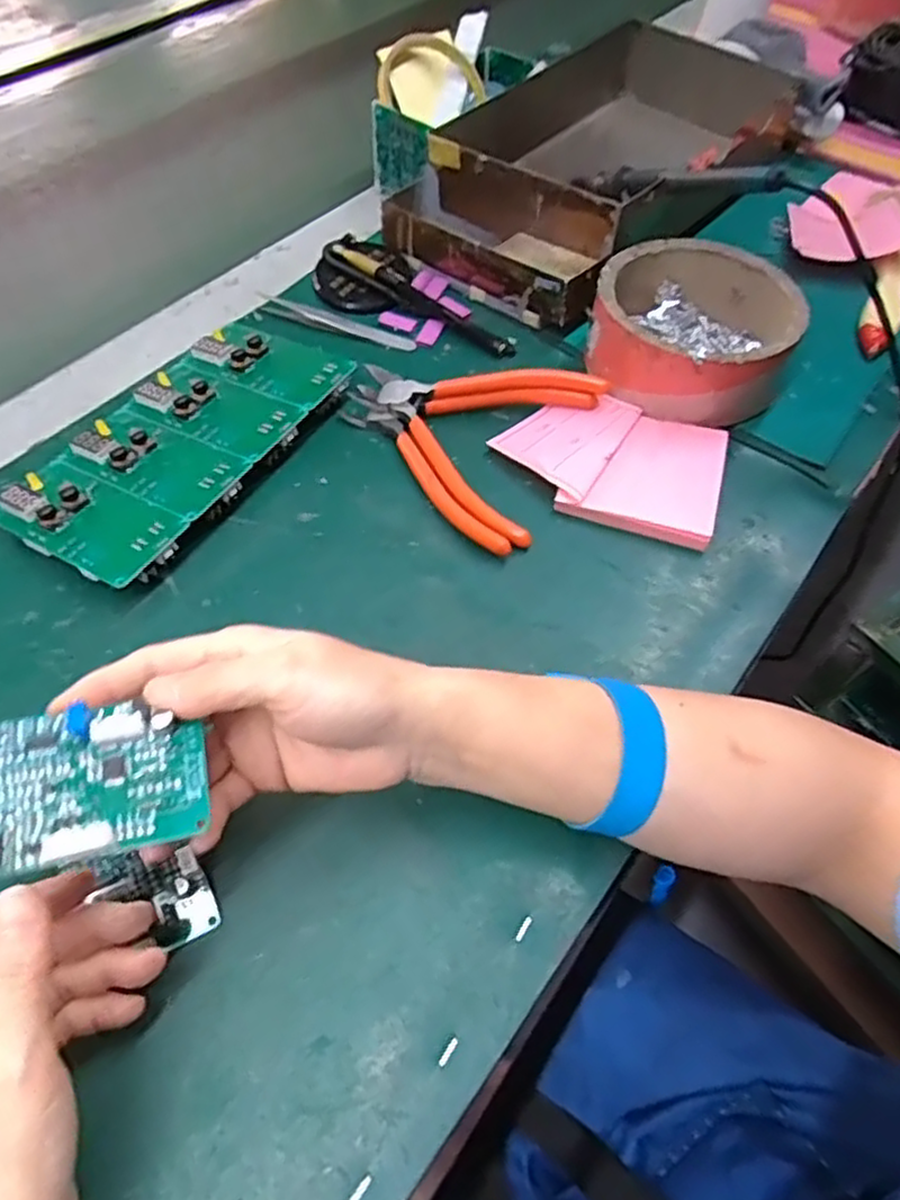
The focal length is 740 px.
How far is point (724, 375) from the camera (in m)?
0.44
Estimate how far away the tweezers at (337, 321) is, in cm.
50.2
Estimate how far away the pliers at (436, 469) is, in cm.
42.7
